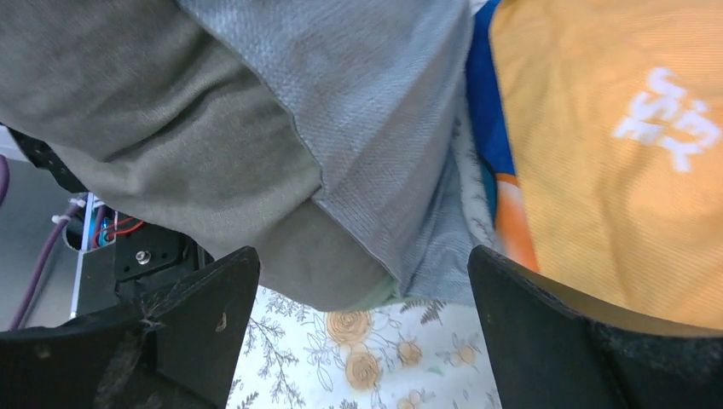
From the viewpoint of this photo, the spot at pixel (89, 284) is 36.9 cm away.
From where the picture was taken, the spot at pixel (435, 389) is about 27.4 cm away.
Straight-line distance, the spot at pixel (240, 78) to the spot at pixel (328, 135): 4.3 cm.
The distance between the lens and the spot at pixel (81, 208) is 42.8 cm.
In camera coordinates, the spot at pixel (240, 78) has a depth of 14.4 cm.
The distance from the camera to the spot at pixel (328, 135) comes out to 16.5 cm.
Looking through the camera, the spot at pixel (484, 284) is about 12.9 cm away.
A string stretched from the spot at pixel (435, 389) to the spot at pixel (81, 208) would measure 43.6 cm.
